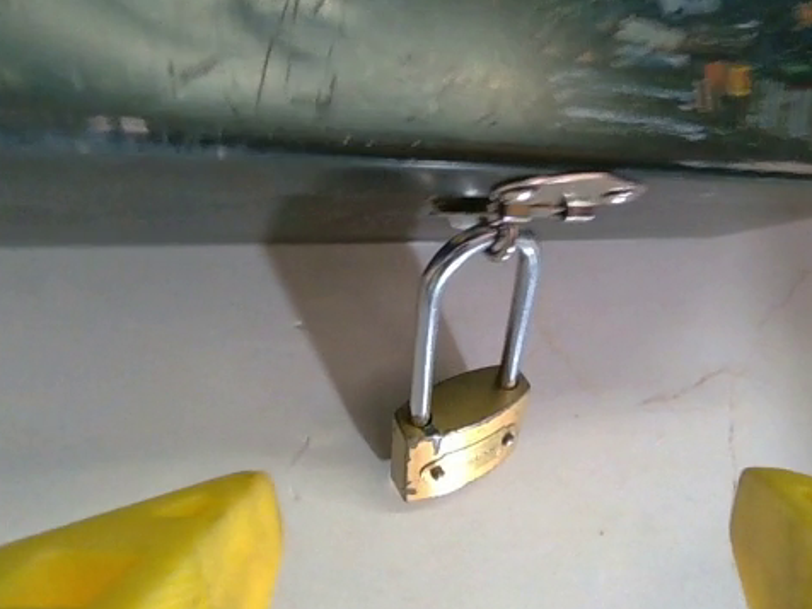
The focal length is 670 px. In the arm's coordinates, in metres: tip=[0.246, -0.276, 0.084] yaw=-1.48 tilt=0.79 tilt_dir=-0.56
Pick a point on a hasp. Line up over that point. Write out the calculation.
Hasp: pixel (545, 197)
Where the gripper would land: (349, 451)
Offset right in the image ~ 0.000 m
Offset up in the image ~ 0.041 m
Image right, in the arm's axes = (cos(yaw), sin(yaw)) = (cos(-1.48), sin(-1.48)) = (0.091, -0.996)
Image up, in the arm's axes = (-sin(yaw), cos(yaw)) = (0.996, 0.091)
Move = offset right * image right + offset up * image up = 0.000 * (0.091, -0.996) + 0.041 * (0.996, 0.091) = (0.041, 0.004) m
Goal = tip + move = (0.246, -0.276) + (0.041, 0.004) = (0.287, -0.272) m
Length of the move = sqrt(0.041**2 + 0.004**2) = 0.041 m
Lined up already (within 0.02 m)? 0.041 >= 0.02, so no
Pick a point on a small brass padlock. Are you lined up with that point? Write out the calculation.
Small brass padlock: pixel (459, 435)
Where the gripper would land: (349, 451)
Offset right in the image ~ 0.014 m
Offset up in the image ~ 0.005 m
Image right, in the arm's axes = (cos(yaw), sin(yaw)) = (cos(-1.48), sin(-1.48)) = (0.091, -0.996)
Image up, in the arm's axes = (-sin(yaw), cos(yaw)) = (0.996, 0.091)
Move = offset right * image right + offset up * image up = 0.014 * (0.091, -0.996) + 0.005 * (0.996, 0.091) = (0.006, -0.013) m
Goal = tip + move = (0.246, -0.276) + (0.006, -0.013) = (0.252, -0.289) m
Length of the move = sqrt(0.006**2 + (-0.013)**2) = 0.014 m
Lined up (within 0.02 m)? 0.014 < 0.02, so yes
